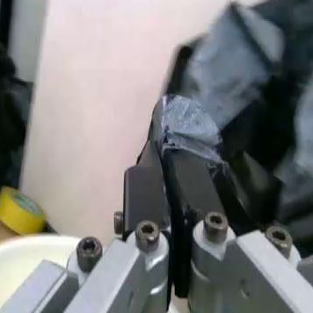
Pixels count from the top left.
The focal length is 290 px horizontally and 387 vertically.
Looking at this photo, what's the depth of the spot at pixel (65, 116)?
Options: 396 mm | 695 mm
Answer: 695 mm
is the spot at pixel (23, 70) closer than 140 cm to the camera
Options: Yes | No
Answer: Yes
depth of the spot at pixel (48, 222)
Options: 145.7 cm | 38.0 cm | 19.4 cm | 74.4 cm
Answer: 74.4 cm
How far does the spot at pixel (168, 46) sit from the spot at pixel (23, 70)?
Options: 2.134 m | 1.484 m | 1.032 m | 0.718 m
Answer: 0.718 m
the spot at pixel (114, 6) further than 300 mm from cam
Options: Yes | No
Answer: Yes
